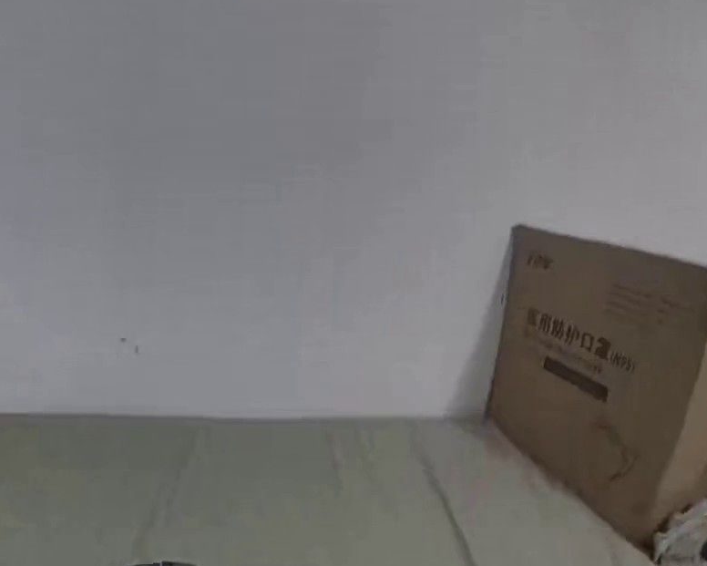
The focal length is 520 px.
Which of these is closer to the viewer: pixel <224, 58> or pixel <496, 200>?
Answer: pixel <224, 58>
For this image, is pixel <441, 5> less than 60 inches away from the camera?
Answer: yes
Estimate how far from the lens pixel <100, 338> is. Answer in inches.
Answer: 39.1 inches
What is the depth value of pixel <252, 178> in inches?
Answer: 41.7 inches
